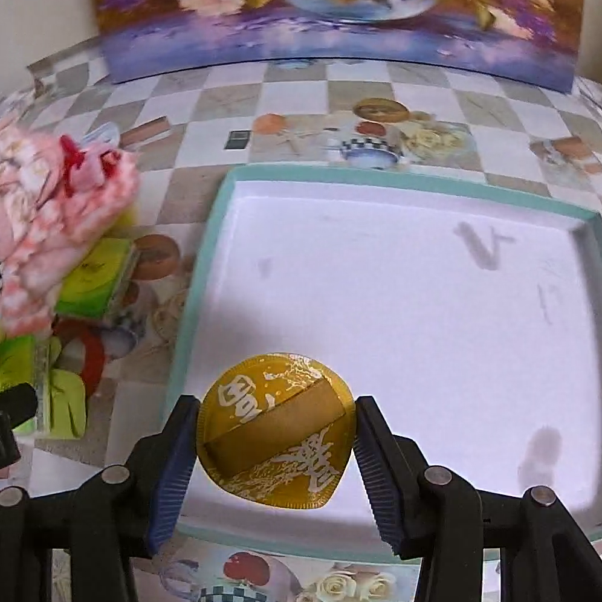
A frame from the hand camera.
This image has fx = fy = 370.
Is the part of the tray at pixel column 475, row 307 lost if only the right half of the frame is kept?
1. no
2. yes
1
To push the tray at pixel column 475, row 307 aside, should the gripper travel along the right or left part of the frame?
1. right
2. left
1
